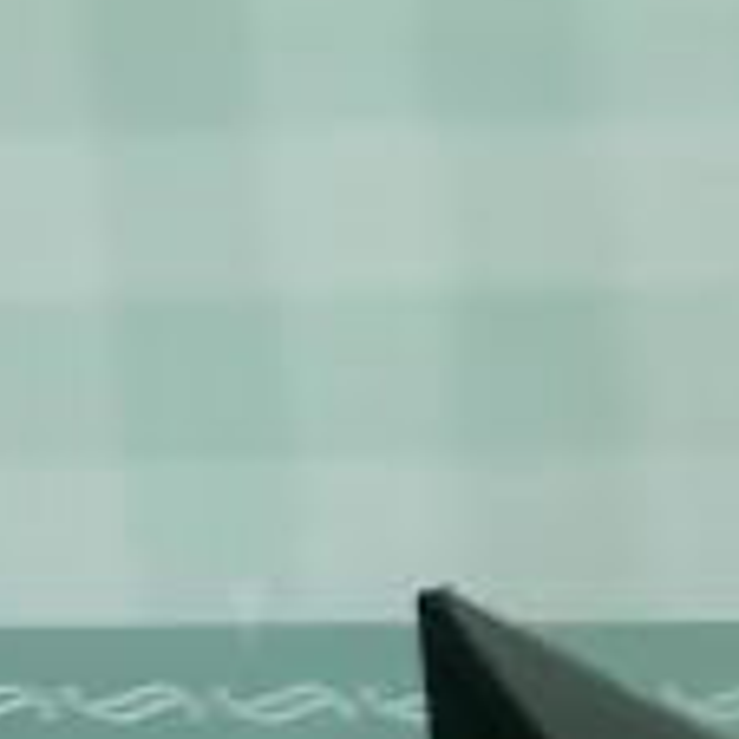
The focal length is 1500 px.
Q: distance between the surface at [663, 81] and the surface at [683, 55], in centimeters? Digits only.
0.8
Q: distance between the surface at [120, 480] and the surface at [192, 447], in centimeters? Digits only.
1.9
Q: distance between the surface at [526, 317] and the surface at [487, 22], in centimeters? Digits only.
7.0
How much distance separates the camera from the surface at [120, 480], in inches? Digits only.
13.9
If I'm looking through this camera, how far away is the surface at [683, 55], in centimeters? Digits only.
36.7
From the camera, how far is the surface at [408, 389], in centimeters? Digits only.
36.2
